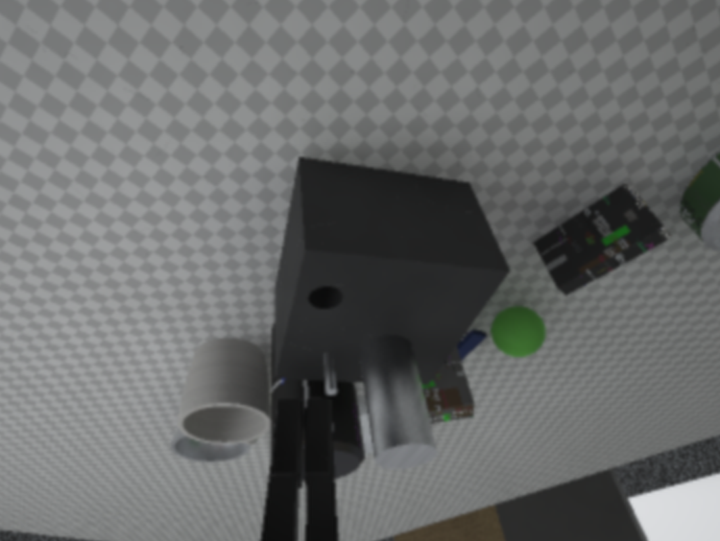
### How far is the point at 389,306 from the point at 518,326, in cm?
16 centimeters

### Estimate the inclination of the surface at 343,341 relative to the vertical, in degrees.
90 degrees

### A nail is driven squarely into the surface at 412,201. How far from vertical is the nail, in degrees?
90 degrees

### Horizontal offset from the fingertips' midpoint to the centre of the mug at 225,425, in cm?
24 centimeters

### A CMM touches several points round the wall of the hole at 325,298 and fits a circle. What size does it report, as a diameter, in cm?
2 centimeters

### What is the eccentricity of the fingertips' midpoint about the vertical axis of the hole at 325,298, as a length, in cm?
6 centimeters

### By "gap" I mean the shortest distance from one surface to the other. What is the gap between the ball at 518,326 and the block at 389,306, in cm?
7 centimeters

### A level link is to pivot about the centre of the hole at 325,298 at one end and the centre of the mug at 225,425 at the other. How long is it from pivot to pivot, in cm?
19 centimeters

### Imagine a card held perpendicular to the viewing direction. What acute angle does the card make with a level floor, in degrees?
46 degrees

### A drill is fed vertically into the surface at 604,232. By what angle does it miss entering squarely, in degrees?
90 degrees

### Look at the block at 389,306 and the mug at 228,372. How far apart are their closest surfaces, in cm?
6 centimeters

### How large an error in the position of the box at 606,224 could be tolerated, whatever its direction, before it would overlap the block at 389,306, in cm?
7 centimeters

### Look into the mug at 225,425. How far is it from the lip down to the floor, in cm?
6 centimeters

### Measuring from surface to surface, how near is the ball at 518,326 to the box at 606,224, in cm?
5 centimeters

